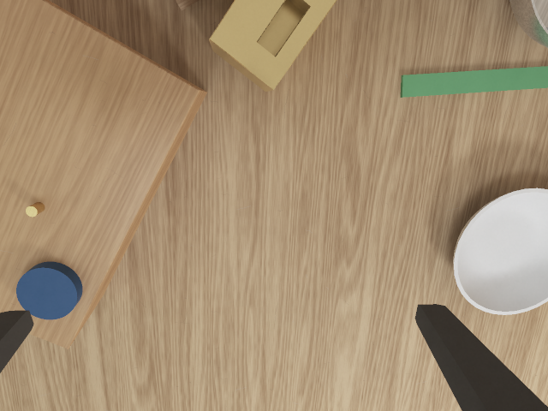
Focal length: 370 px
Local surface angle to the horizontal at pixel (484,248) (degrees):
0 deg
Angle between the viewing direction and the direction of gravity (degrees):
17 deg
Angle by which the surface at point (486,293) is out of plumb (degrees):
44 deg
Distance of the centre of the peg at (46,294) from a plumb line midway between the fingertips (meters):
0.12 m
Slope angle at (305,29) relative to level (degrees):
0 deg
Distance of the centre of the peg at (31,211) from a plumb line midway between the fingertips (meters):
0.10 m
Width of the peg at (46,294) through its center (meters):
0.03 m
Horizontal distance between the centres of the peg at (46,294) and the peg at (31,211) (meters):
0.05 m
